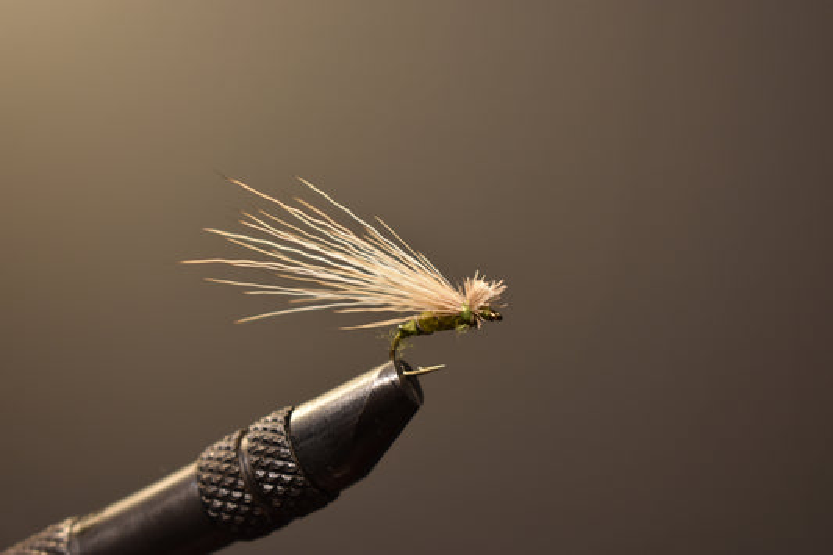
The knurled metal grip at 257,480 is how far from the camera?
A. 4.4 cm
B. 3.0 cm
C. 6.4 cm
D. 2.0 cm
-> C
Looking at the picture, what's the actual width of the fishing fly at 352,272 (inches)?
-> 0.4 in
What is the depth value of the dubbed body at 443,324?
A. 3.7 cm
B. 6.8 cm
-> B
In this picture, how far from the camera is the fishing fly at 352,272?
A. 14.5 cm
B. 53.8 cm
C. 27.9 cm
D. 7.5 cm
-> D
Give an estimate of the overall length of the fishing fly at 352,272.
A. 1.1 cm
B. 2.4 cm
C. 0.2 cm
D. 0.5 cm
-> B
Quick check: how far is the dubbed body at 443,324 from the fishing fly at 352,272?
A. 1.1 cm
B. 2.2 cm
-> A
